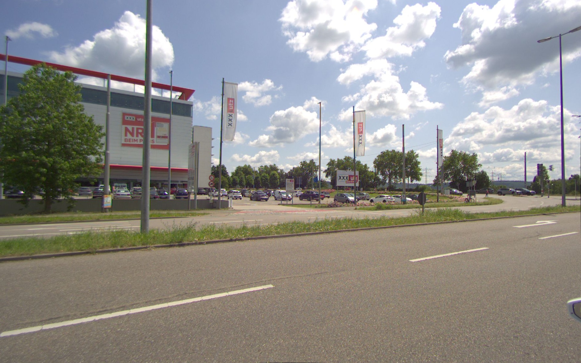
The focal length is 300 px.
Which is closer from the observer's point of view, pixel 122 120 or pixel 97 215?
pixel 97 215

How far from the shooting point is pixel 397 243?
7473mm

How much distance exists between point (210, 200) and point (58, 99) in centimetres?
1586

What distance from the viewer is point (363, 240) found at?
7.91 meters

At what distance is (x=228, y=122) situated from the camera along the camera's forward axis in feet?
87.8

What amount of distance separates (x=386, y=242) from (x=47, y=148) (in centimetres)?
2193

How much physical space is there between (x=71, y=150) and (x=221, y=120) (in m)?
11.2

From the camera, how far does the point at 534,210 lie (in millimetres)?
17481

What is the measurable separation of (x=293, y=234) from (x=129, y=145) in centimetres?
7876

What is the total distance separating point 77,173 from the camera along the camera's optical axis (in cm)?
2268

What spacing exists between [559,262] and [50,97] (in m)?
29.0

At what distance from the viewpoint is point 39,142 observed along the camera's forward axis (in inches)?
837

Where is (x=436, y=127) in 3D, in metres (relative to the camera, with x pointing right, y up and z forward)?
(21.01, 7.89, 43.42)

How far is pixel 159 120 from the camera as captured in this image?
78.4 metres

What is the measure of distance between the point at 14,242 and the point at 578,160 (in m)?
73.9

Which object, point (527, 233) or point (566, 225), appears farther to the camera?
point (566, 225)

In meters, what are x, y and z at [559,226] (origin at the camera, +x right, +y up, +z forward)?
(9.99, -1.52, 11.15)

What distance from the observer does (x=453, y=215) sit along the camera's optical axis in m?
13.4

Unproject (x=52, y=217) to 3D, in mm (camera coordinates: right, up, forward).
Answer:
(-13361, -1820, 16588)

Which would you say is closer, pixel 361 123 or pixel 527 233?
pixel 527 233

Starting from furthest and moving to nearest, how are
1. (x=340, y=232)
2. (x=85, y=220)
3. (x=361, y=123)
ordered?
(x=361, y=123) → (x=85, y=220) → (x=340, y=232)

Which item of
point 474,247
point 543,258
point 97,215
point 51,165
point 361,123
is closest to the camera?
point 543,258

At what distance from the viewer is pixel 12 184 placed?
67.6ft
